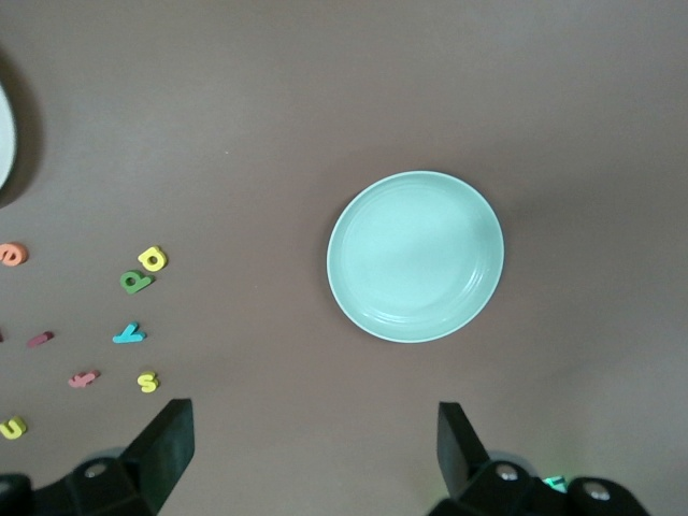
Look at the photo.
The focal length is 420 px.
Prompt: Looking at the gripper, is the blue plate at (416, 247) off to its left or its right?
Response: It's right for the blue plate at (416, 247).

Prompt: How far is the blue plate at (416, 247) from where the picture was taken?
Response: About 0.476 m from the camera.

